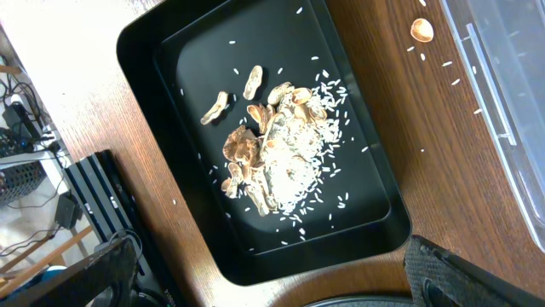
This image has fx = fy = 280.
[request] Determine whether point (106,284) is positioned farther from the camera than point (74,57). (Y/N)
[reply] N.
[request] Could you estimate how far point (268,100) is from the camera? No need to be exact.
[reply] Roughly 10 inches from the viewpoint.
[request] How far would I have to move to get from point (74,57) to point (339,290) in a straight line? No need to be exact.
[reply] Close to 15 inches.
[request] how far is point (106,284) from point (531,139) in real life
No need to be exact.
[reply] 12 inches
